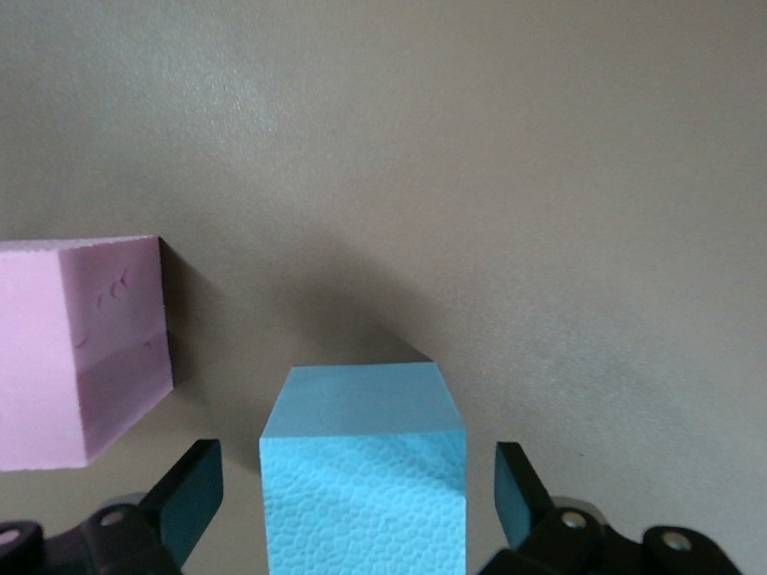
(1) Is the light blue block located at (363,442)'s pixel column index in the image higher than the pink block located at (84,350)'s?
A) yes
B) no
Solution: A
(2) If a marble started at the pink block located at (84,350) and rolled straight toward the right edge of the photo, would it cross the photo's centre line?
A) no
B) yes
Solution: B
